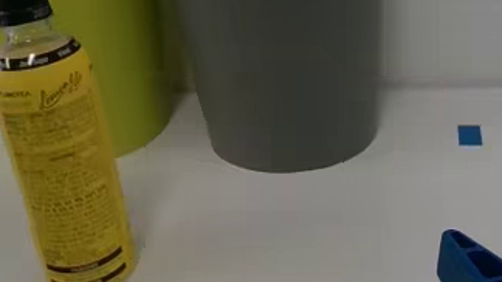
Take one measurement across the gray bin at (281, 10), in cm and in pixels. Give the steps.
Actual size ≈ 16.1 cm
Edges: (185, 35), (381, 16)
Apparent size = √((381 - 185)² + (35 - 16)²) = 197 px
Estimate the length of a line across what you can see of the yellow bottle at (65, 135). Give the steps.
Actual size ≈ 5.8 cm
Edges: (10, 151), (104, 124)
Apparent size = √((104 - 10)² + (151 - 124)²) = 98 px
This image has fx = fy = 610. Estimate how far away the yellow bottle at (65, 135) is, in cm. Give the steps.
Depth = focal length · actual size / apparent size = 610 · 5.8 / 98 = 36.1 cm
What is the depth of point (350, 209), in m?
0.45
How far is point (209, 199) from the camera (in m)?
0.49
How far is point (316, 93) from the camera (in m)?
0.48
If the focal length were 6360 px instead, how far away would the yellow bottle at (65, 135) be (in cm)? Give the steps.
Depth = focal length · actual size / apparent size = 6360 · 5.8 / 98 = 376.4 cm
